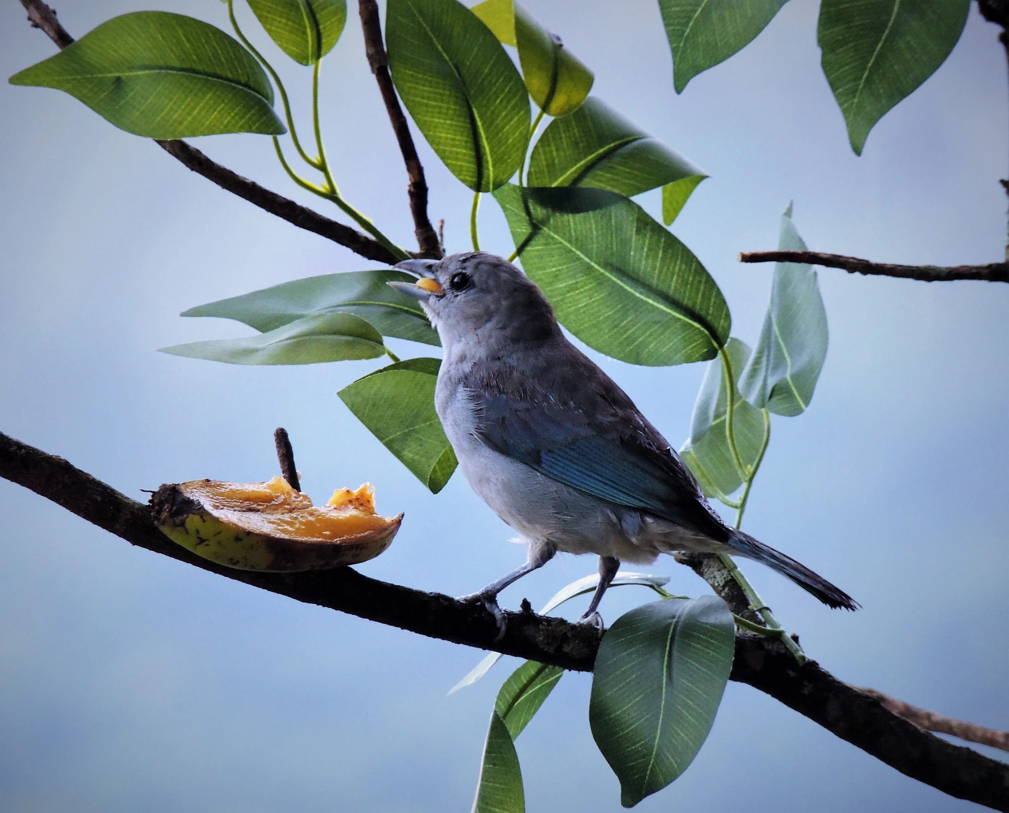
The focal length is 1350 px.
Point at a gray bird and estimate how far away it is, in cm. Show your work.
Position in the image: (562, 438)
Edges: (401, 264), (845, 607)
Apparent span = sqrt((845 - 401)^2 + (607 - 264)^2) = 561 px
True span ≈ 19.0 cm
Distance from the camera = focal length * true span / apparent span = 1350 * 19.0 / 561 = 45.7 cm
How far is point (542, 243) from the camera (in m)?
0.446
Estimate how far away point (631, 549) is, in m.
0.449
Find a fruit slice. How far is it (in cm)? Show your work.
Position in the image: (271, 524)
Edges: (152, 511), (395, 534)
Apparent span = sqrt((395 - 152)^2 + (534 - 511)^2) = 244 px
True span ≈ 6.7 cm
Distance from the camera = focal length * true span / apparent span = 1350 * 6.7 / 244 = 37.1 cm
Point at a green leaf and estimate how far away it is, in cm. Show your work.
Position in the image: (161, 78)
Edges: (12, 76), (272, 96)
Apparent span = sqrt((272 - 12)^2 + (96 - 76)^2) = 261 px
True span ≈ 8.2 cm
Distance from the camera = focal length * true span / apparent span = 1350 * 8.2 / 261 = 42.4 cm
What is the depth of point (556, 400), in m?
0.465
